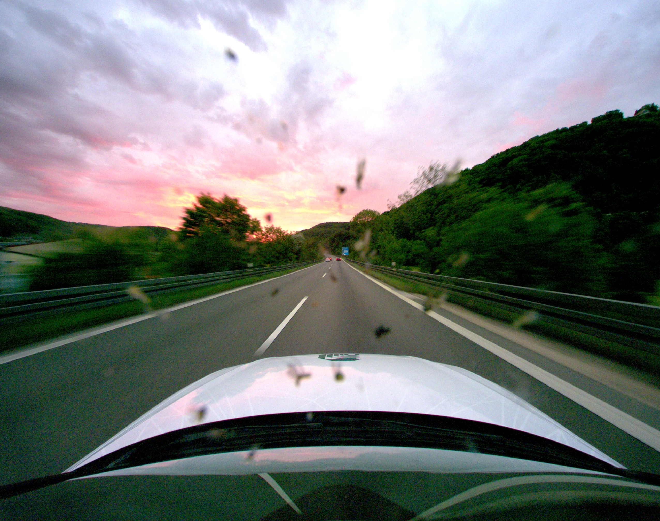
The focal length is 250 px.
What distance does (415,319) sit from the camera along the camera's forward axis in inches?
247

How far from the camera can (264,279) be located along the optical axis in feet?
67.0

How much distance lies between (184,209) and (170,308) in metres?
22.8

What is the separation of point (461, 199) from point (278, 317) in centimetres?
2807

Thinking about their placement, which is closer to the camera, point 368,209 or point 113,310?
point 113,310

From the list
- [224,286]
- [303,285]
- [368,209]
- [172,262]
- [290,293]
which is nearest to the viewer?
[290,293]

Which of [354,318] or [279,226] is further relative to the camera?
[279,226]

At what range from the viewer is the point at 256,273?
1946cm

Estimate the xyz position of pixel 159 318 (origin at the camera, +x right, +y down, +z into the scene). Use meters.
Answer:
(-4.52, 1.53, 6.77)

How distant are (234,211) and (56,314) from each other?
24122 millimetres

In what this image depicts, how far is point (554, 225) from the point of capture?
16074 mm

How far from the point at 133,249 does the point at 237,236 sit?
768 inches

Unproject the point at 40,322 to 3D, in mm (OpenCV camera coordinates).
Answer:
(-6172, 1318, 5492)

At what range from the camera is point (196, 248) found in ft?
58.4

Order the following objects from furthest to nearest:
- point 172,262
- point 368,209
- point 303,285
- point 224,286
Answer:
point 368,209, point 172,262, point 303,285, point 224,286

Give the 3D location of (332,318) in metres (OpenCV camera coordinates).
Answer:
(0.07, 1.52, 6.63)

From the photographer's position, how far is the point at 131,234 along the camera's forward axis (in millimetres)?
11524

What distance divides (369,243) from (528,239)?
56.3 m

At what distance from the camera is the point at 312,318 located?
662 cm

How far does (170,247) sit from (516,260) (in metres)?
24.3

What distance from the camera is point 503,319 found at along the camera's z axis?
619cm

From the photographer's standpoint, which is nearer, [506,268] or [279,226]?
[506,268]

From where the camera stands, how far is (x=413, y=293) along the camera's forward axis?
11510 mm
